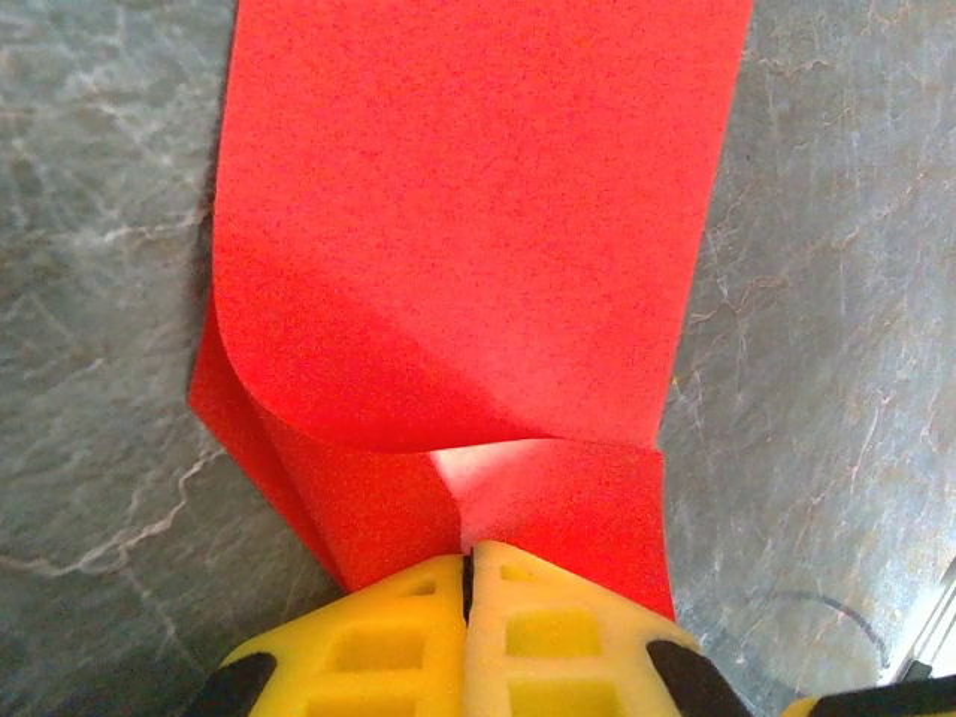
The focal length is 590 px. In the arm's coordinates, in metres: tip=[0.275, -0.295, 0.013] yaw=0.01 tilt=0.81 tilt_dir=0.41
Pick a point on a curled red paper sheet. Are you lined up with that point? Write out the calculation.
Curled red paper sheet: at (478, 224)
Where the gripper would land, going straight down: (467, 571)
Error right in the picture: about 0.003 m
Error up in the picture: about 0.055 m
Picture right, in the arm's axes = (cos(yaw), sin(yaw)) = (cos(0.01), sin(0.01)) = (1.000, 0.010)
Picture up, in the arm's axes = (-sin(yaw), cos(yaw)) = (-0.010, 1.000)
Move = error right * picture right + error up * picture up = 0.003 * (1.000, 0.010) + 0.055 * (-0.010, 1.000) = (0.002, 0.055) m
Target = tip + move = (0.275, -0.295) + (0.002, 0.055) = (0.277, -0.240) m
Length of the move = sqrt(0.002^2 + 0.055^2) = 0.055 m
Lined up (within 0.02 m)? 0.055 >= 0.02, so no
